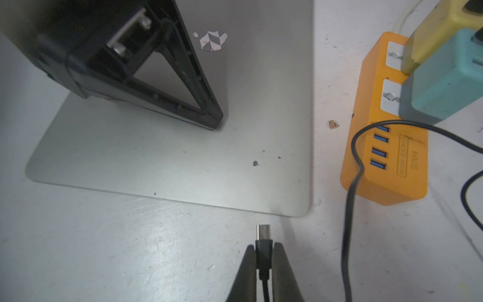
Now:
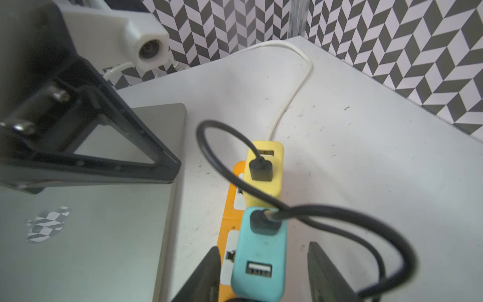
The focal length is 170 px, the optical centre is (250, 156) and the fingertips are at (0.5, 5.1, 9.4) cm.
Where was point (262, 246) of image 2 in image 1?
[481, 51]
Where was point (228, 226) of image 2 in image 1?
[383, 76]
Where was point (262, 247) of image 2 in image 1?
[481, 51]
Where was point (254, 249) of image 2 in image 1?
[476, 52]
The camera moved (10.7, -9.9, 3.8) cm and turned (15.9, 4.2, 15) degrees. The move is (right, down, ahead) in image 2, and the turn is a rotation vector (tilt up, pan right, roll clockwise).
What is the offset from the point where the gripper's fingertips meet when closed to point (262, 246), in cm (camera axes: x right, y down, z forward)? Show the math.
In image 1: (481, 51)
Lens distortion: small
Without the rotation = (481, 51) rotated by (-15.9, -4.2, -15) degrees = (399, 72)
Parallax in y = 72 - 246 = -174 px
Pixels from centre = 72 - 156 = -84 px
Depth = (focal length · move down - pixels from centre · move ahead) / parallax = (170 · (-9.9) - (-84) · 3.8) / (-174) = (-1683 - (-319.2)) / (-174) = -1363.8 / (-174) = 7.8 cm
Right of the camera ≈ 0.5 cm
Down from the camera ≈ 3.9 cm
From the fingertips = (right, down, depth) - fingertips = (0.5, 3.9, 7.8) - (0.5, 5.1, 9.4) = (0.0, -1.2, -1.6) cm
Is that point where the fingertips would close? maybe
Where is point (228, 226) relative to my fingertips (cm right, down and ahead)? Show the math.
In image 1: (383, 76)
Lens distortion: small
Without the rotation = (383, 76) rotated by (-15.9, -4.2, -15) degrees = (336, 105)
Parallax in y = 105 - 226 = -121 px
Pixels from centre = 105 - 156 = -51 px
Depth = (focal length · move down - pixels from centre · move ahead) / parallax = (170 · (-9.9) - (-51) · 3.8) / (-121) = (-1683 - (-193.8)) / (-121) = -1489.2 / (-121) = 12.3 cm
Right of the camera ≈ -1.6 cm
Down from the camera ≈ 4.8 cm
From the fingertips = (right, down, depth) - fingertips = (-1.6, 4.8, 12.3) - (0.5, 5.1, 9.4) = (-2.1, -0.3, 2.9) cm
Is that point where the fingertips would close? no
